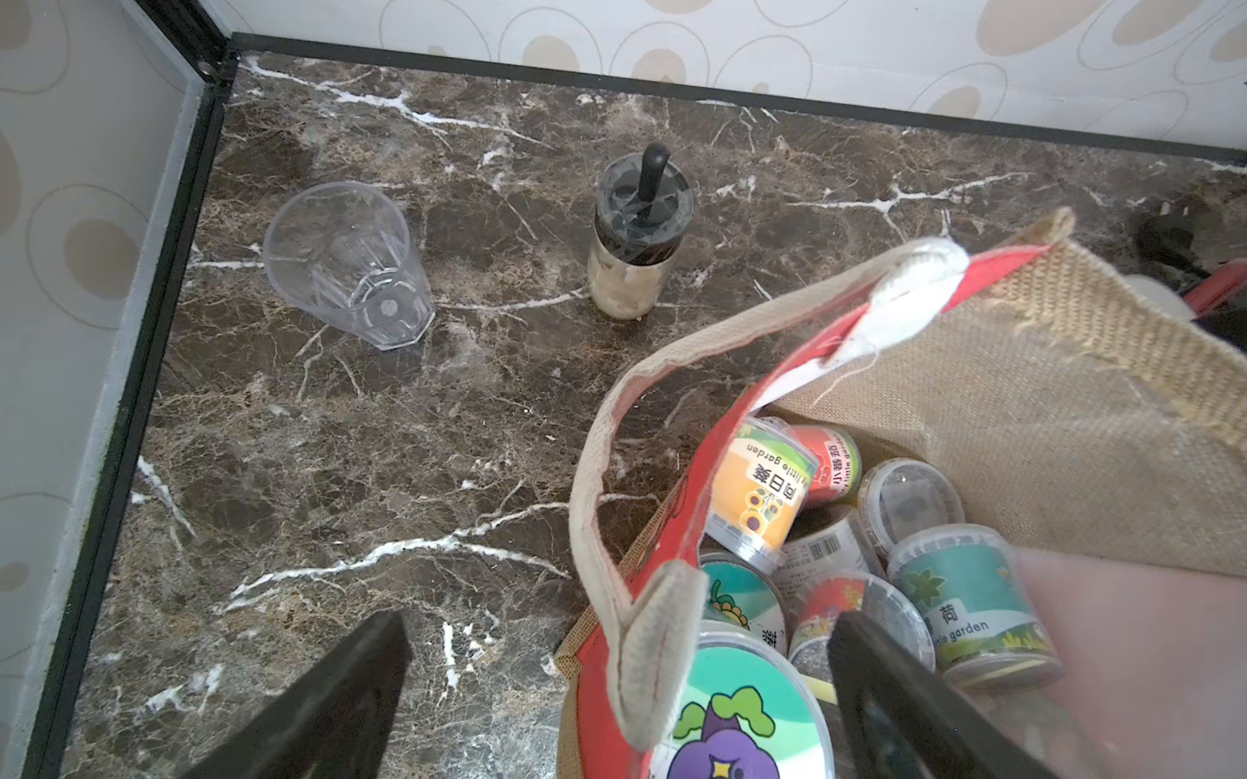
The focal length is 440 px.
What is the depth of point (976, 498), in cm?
28.6
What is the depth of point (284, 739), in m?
0.062
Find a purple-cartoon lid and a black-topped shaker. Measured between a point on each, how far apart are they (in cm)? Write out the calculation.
Purple-cartoon lid: pixel (735, 728), depth ≈ 15.3 cm
Black-topped shaker: pixel (637, 229), depth ≈ 26.8 cm
Gap in the image plane ≈ 20.6 cm
Depth gap = 26.8 - 15.3 = 11.5 cm
Straight-line distance = √(gap in the image plane² + depth gap²) = √(20.6² + 11.5²) = 23.6 cm
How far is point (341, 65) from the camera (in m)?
0.397
